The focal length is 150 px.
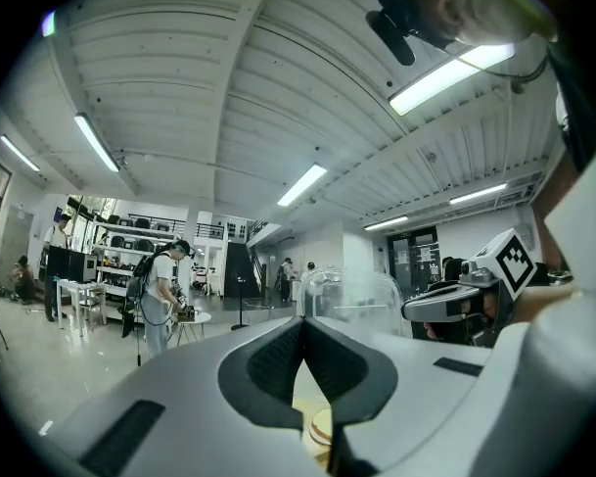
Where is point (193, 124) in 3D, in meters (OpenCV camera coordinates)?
(-1.303, -1.422, 1.361)

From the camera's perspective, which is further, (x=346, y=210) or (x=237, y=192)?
(x=346, y=210)

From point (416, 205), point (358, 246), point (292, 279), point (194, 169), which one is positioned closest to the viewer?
point (194, 169)

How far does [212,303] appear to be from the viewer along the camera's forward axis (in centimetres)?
360.4

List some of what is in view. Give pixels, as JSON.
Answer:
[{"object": "clear dome", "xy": [345, 296]}]

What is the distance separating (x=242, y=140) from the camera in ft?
5.656

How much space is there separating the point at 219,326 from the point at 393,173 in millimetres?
4565

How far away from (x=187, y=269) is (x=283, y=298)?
3.193 meters

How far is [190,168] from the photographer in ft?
7.073

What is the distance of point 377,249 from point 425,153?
3609 mm

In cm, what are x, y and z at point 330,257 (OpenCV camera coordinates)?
(93.0, 53.6, 416.6)

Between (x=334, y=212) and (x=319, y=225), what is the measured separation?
0.884 metres

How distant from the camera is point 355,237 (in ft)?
13.869

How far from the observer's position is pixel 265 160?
6.940 feet

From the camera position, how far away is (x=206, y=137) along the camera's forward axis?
5.233 feet

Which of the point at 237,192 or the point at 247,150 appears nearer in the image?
the point at 247,150

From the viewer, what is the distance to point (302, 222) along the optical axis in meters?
4.651

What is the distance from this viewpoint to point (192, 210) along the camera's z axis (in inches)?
120.06
